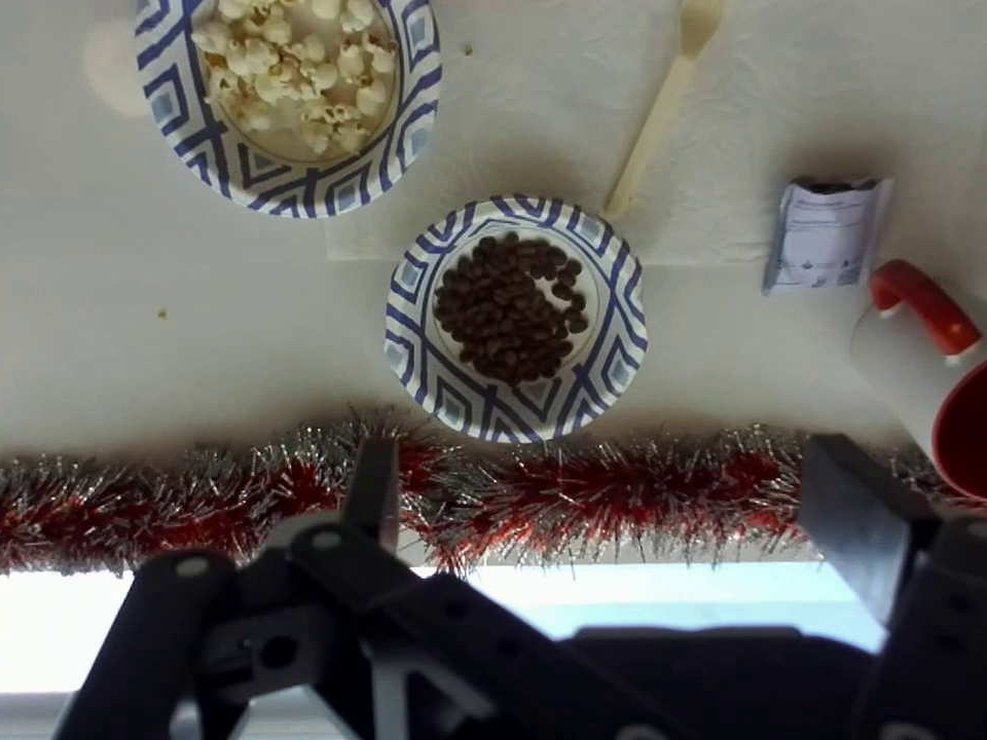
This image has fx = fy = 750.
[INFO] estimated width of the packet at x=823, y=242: 6.1 centimetres.
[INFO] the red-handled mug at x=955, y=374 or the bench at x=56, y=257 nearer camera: The red-handled mug.
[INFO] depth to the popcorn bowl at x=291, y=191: 40.2 centimetres.
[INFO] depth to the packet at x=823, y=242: 41.8 centimetres.
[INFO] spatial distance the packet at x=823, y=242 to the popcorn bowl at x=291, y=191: 29.2 centimetres.
